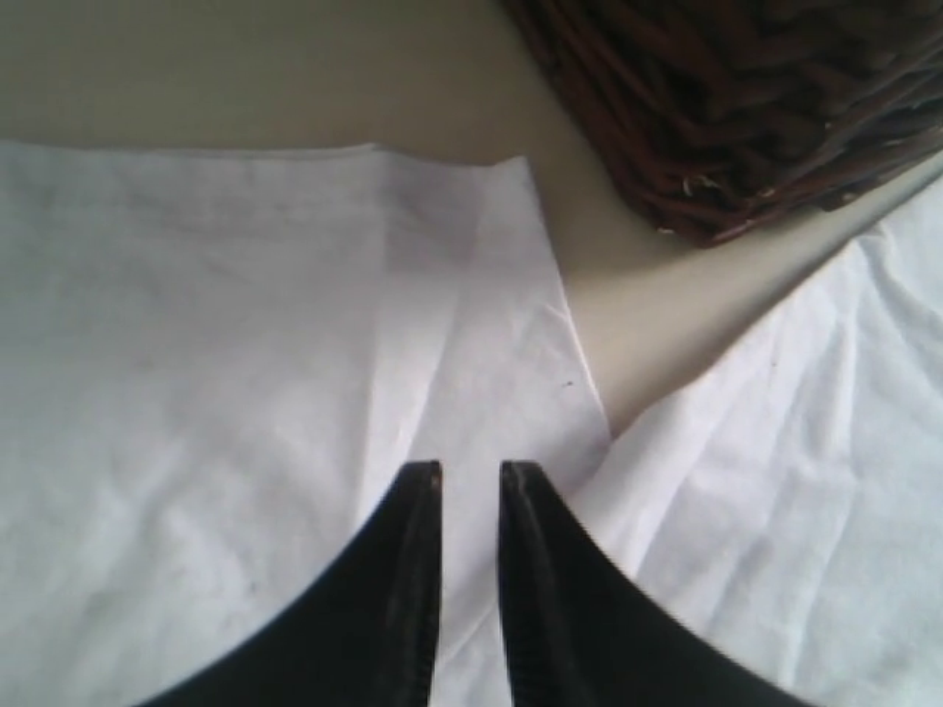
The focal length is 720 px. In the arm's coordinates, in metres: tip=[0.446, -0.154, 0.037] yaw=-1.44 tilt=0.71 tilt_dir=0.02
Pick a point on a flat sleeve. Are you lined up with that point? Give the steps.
Flat sleeve: at (221, 293)
Going straight down, the gripper lands at: (451, 536)
Gap right in the picture ≈ -0.061 m
Gap up in the picture ≈ 0.063 m
Picture right, in the arm's axes = (cos(yaw), sin(yaw)) = (cos(-1.44), sin(-1.44)) = (0.130, -0.991)
Picture up, in the arm's axes = (-sin(yaw), cos(yaw)) = (0.991, 0.130)
Move = gap right * picture right + gap up * picture up = -0.061 * (0.130, -0.991) + 0.063 * (0.991, 0.130) = (0.055, 0.069) m
New position = tip + move = (0.446, -0.154) + (0.055, 0.069) = (0.501, -0.085) m
Distance to move = sqrt(0.055^2 + 0.069^2) = 0.088 m
Lined up (within 0.02 m)? 0.088 >= 0.02, so no
